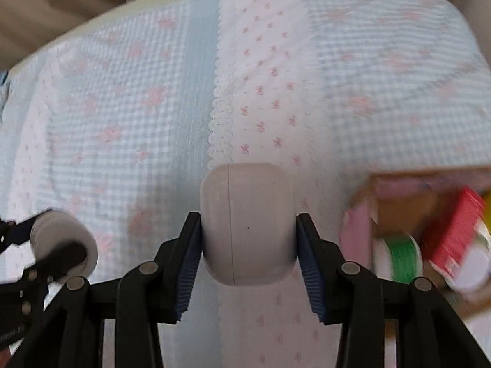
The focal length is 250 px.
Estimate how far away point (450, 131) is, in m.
0.301
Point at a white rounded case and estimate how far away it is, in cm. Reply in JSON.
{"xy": [249, 225], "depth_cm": 11.3}
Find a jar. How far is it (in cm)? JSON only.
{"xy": [60, 227], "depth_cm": 13.3}
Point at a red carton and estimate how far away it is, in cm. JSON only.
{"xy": [452, 233], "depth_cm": 19.4}
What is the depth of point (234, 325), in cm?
28.1
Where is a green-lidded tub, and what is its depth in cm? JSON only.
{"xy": [403, 258], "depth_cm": 21.1}
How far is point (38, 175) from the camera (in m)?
0.422
